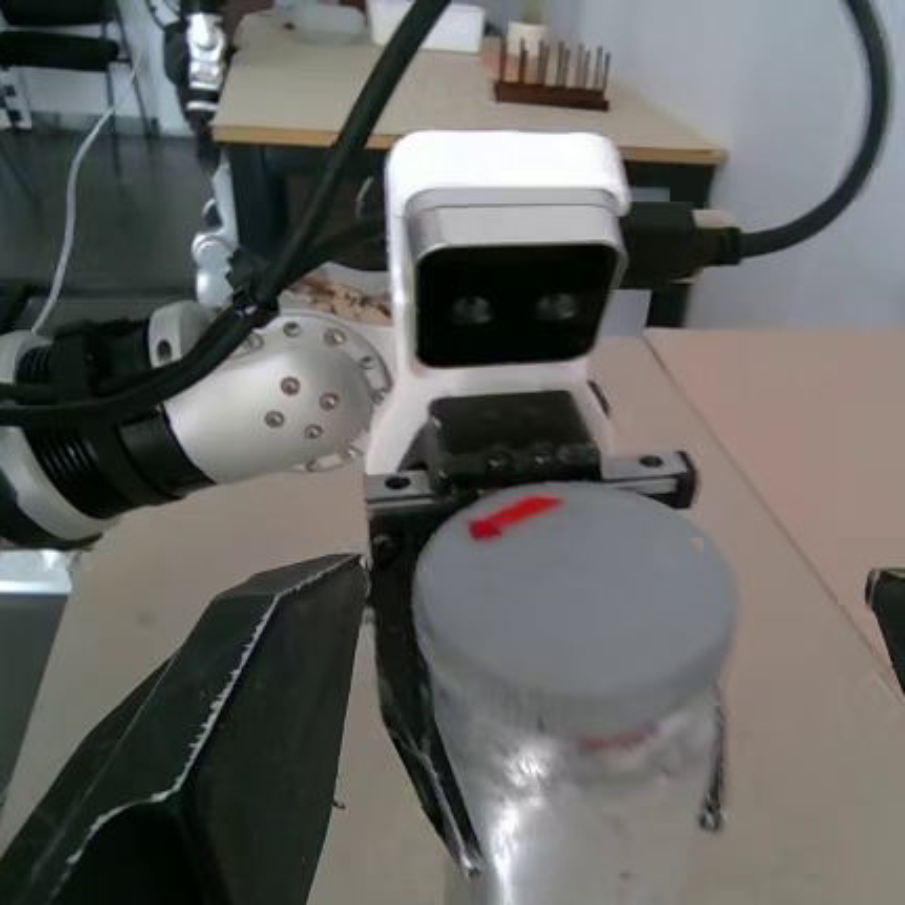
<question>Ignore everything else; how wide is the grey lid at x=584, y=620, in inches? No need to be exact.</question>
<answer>2</answer>
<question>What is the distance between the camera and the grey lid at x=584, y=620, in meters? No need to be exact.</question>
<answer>0.12</answer>
